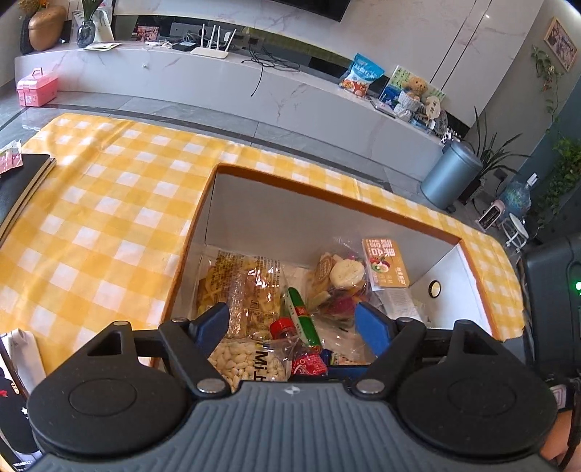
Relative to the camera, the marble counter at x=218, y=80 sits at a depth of 119 centimeters.
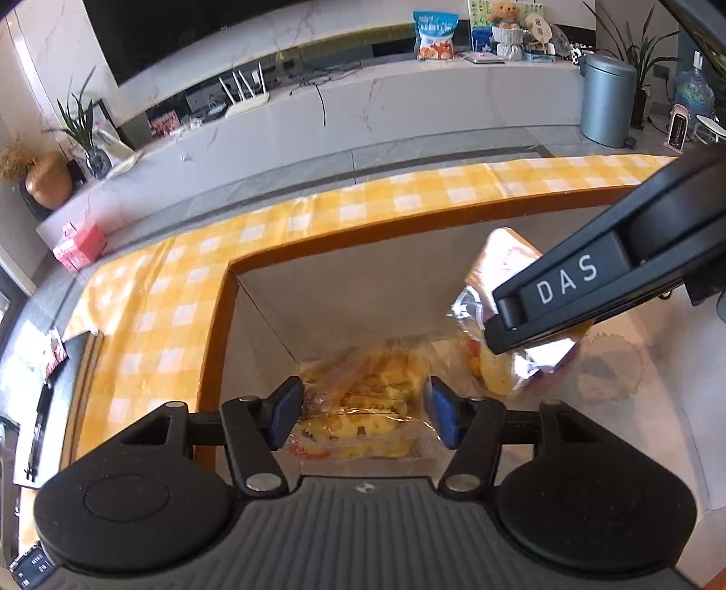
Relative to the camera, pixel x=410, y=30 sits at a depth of 113 centimeters.
